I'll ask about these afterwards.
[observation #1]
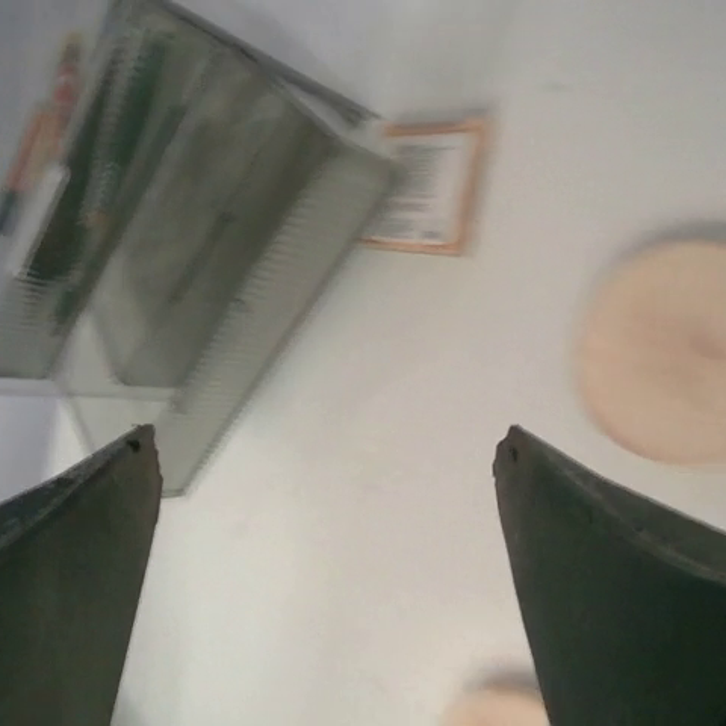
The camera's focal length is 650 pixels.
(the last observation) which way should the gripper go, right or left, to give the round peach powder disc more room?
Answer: left
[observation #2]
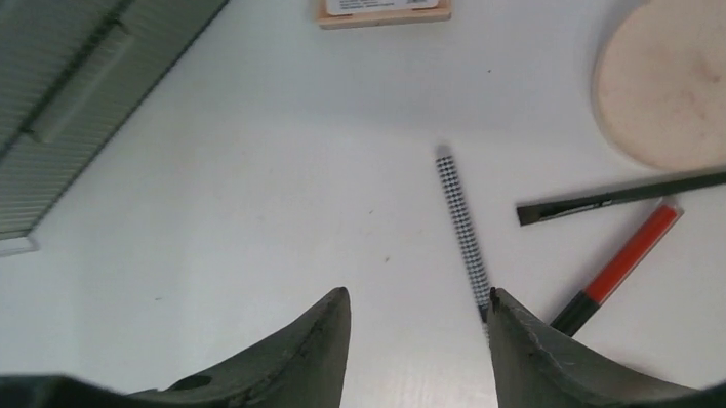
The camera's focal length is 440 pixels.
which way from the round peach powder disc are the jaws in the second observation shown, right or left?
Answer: left
